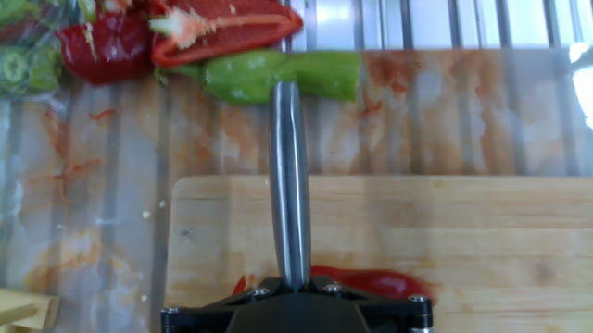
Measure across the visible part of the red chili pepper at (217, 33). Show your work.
Actual span ~ 10.0 cm
Endpoints: (167, 33), (291, 33)
Span in the image = 291 - 167 = 124 px
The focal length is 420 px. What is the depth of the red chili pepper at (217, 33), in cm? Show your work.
Distance from the camera = focal length * actual span / span in the image = 420 * 10.0 / 124 = 33.9 cm
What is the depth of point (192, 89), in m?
0.345
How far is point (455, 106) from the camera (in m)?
0.338
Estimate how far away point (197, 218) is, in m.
0.308
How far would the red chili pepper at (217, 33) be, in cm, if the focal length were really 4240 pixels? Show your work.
Distance from the camera = focal length * actual span / span in the image = 4240 * 10.0 / 124 = 341.9 cm
